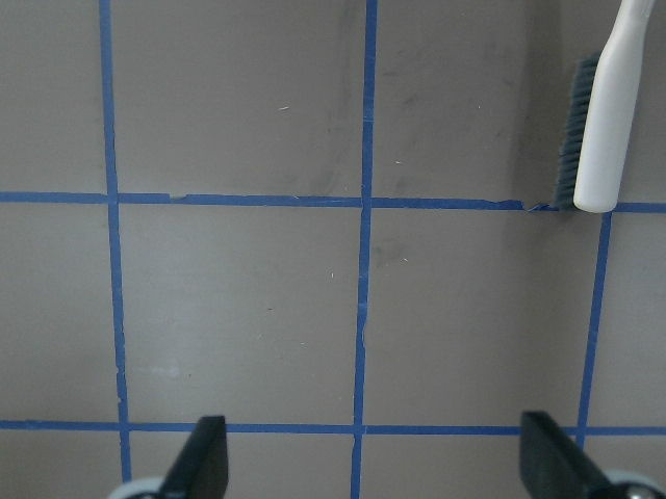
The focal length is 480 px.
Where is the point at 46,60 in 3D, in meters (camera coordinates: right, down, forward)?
(-0.266, -0.176, 0.444)

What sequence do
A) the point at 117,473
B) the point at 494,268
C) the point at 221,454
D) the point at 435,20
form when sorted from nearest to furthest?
the point at 221,454 → the point at 435,20 → the point at 494,268 → the point at 117,473

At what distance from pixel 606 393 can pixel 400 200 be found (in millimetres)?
302

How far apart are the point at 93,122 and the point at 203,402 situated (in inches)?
11.76

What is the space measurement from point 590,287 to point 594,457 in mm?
192

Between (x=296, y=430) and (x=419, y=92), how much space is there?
365 mm

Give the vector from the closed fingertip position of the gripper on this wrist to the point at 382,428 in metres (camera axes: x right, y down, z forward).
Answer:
(0.039, 0.130, 0.351)

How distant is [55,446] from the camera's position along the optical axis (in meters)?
0.512

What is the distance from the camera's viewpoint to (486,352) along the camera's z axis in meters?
0.498

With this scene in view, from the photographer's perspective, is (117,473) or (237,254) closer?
(237,254)

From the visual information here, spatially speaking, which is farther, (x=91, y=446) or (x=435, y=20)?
(x=91, y=446)

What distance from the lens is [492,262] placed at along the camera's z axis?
1.580 feet

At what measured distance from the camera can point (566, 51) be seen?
44.8cm

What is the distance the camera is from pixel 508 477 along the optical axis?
0.523 meters

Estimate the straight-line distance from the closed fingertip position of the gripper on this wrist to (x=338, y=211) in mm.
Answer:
326

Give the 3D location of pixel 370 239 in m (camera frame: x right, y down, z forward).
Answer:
(0.036, -0.012, 0.476)

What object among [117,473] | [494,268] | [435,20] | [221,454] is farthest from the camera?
[117,473]

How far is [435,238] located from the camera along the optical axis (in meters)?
0.477

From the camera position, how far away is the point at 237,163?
1.516ft

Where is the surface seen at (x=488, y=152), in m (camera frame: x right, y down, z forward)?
(0.148, -0.095, 0.463)

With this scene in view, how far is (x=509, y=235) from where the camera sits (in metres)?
0.477

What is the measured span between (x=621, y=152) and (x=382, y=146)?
20.2 cm

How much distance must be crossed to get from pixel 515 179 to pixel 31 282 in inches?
19.19

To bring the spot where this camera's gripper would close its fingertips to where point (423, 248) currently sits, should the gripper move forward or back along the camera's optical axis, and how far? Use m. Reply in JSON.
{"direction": "forward", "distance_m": 0.318}

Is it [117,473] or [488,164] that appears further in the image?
[117,473]

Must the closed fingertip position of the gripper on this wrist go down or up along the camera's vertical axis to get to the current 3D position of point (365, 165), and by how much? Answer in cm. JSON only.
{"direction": "up", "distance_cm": 14.0}

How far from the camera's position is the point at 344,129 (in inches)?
18.03
